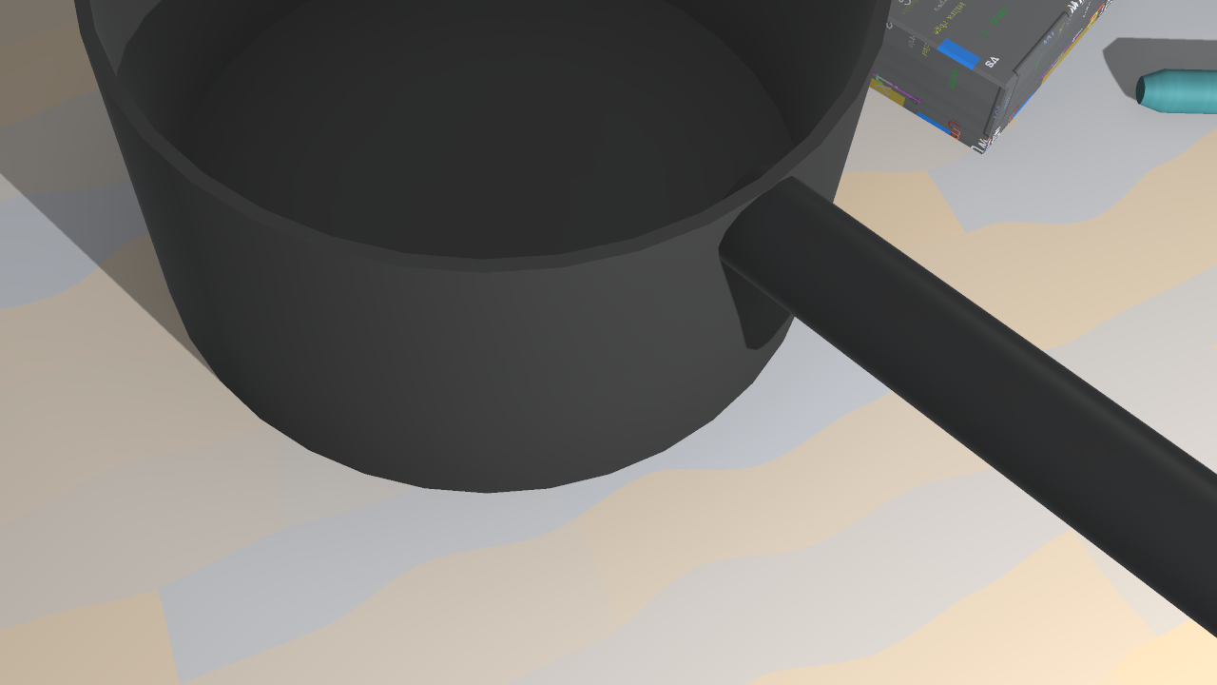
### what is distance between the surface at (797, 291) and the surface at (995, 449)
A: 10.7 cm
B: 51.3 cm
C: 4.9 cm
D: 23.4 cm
C: 4.9 cm

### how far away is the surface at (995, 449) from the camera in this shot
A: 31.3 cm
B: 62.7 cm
A: 31.3 cm

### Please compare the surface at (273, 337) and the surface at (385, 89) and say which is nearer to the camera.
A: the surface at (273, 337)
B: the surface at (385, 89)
A: the surface at (273, 337)

